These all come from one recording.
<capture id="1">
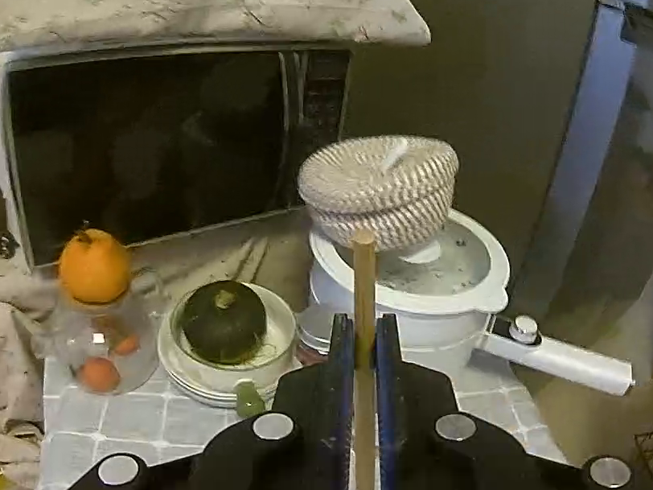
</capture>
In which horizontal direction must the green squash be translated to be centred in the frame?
right

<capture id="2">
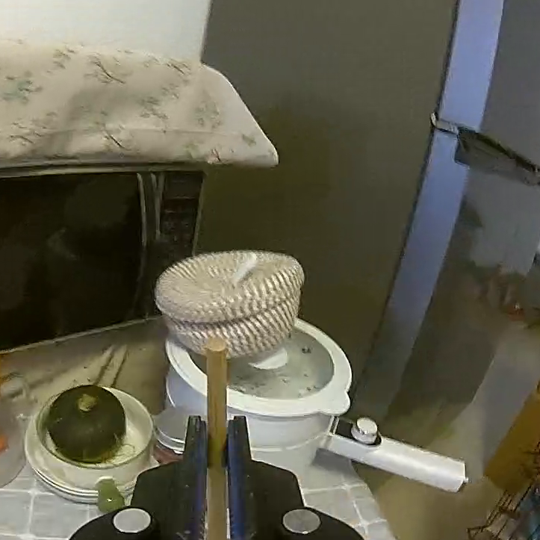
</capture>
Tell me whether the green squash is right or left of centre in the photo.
left

